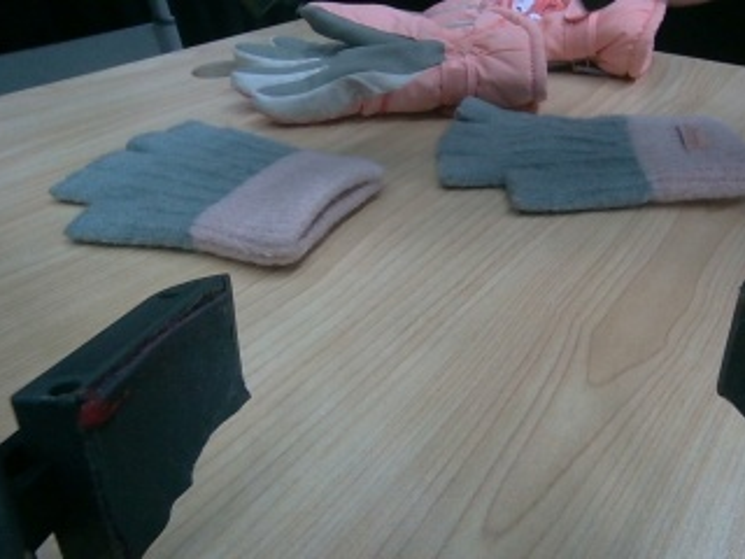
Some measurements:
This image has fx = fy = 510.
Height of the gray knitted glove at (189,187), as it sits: 2 centimetres
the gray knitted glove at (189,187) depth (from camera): 24 centimetres
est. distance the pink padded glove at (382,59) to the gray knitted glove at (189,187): 15 centimetres
